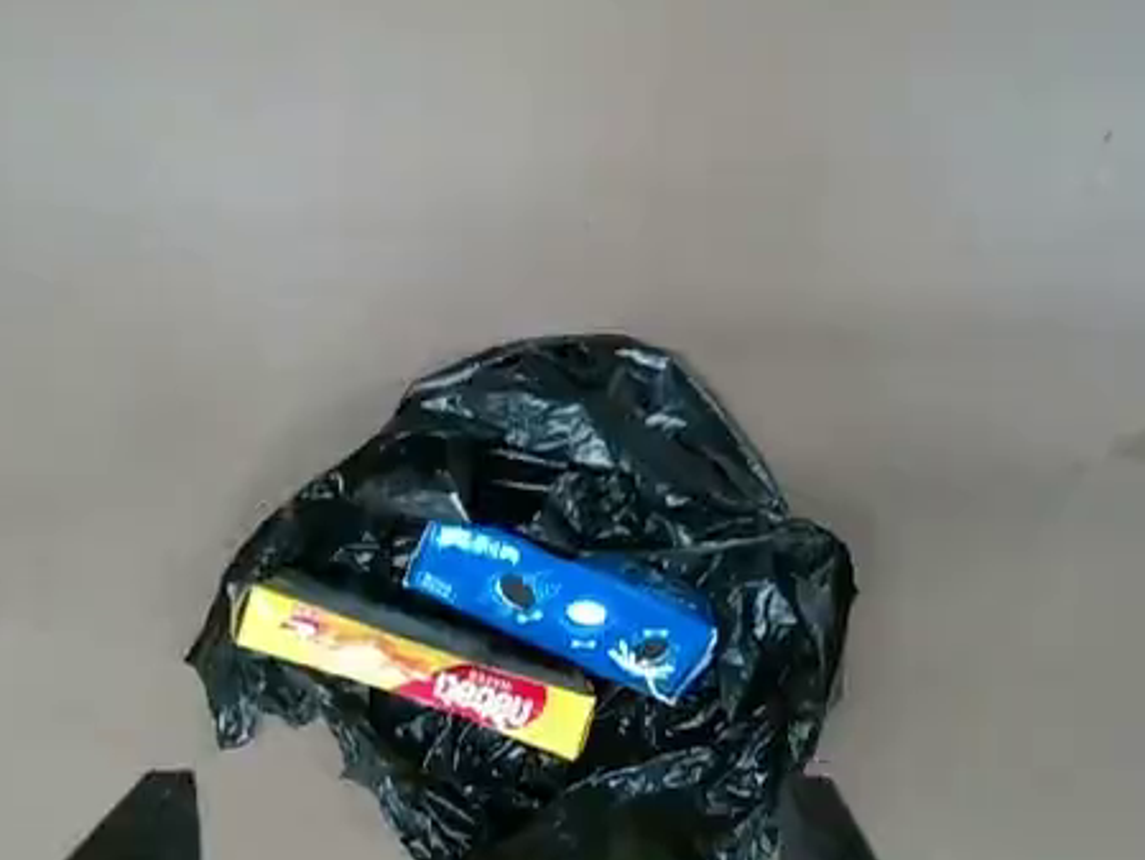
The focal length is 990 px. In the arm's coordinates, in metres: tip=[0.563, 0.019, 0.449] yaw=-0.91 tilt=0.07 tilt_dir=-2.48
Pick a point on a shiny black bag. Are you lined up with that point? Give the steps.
Shiny black bag: at (585, 445)
Where the gripper would land: (543, 428)
Error right in the image ≈ 0.021 m
Error up in the image ≈ -0.009 m
Image right, in the arm's axes = (cos(yaw), sin(yaw)) = (cos(-0.91), sin(-0.91)) = (0.614, -0.790)
Image up, in the arm's axes = (-sin(yaw), cos(yaw)) = (0.790, 0.614)
Move = error right × image right + error up × image up = 0.021 × (0.614, -0.790) + (-0.009) × (0.790, 0.614) = (0.006, -0.022) m
Goal = tip + move = (0.563, 0.019) + (0.006, -0.022) = (0.569, -0.003) m
Distance to move = √(0.006² + (-0.022)²) = 0.023 m
Lined up (within 0.02 m)? 0.023 ≥ 0.02, so no
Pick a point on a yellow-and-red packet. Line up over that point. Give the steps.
Yellow-and-red packet: at (534, 705)
Where the gripper would land: (543, 428)
Error right in the image ≈ -0.006 m
Error up in the image ≈ -0.153 m
Image right, in the arm's axes = (cos(yaw), sin(yaw)) = (cos(-0.91), sin(-0.91)) = (0.614, -0.790)
Image up, in the arm's axes = (-sin(yaw), cos(yaw)) = (0.790, 0.614)
Move = error right × image right + error up × image up = -0.006 × (0.614, -0.790) + (-0.153) × (0.790, 0.614) = (-0.125, -0.089) m
Goal = tip + move = (0.563, 0.019) + (-0.125, -0.089) = (0.438, -0.070) m
Distance to move = √((-0.125)² + (-0.089)²) = 0.153 m
Lined up before the move (within 0.02 m)? 0.153 ≥ 0.02, so no
